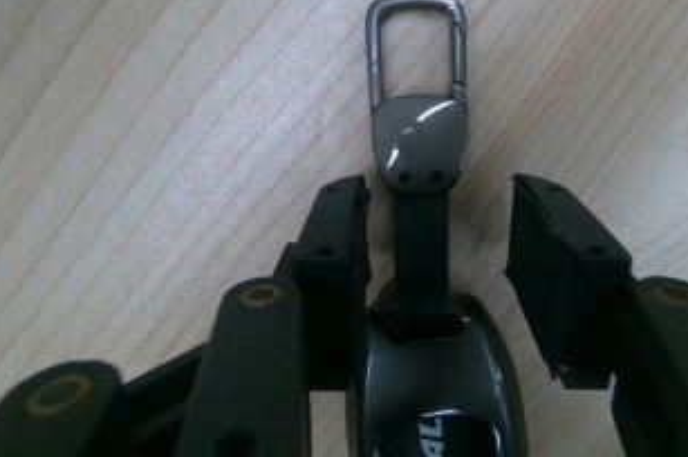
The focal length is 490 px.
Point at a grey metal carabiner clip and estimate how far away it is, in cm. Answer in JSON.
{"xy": [420, 122], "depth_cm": 8.7}
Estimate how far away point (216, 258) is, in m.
0.12
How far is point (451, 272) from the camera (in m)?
0.12
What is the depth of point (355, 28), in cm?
10.7
